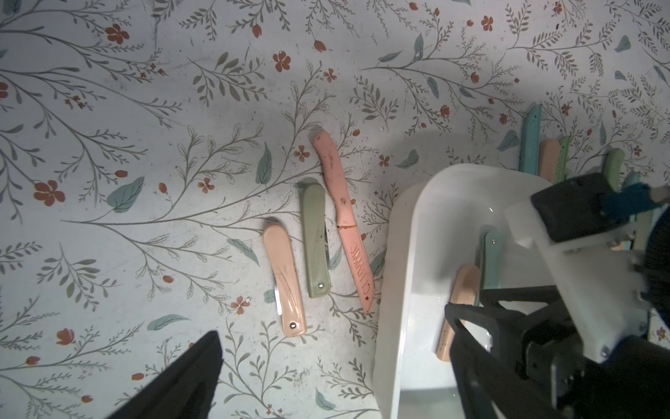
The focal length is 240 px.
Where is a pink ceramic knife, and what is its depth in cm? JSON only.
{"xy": [326, 149], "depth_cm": 21.8}
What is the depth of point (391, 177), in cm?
24.3
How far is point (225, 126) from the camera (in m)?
0.207
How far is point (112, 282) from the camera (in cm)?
19.0
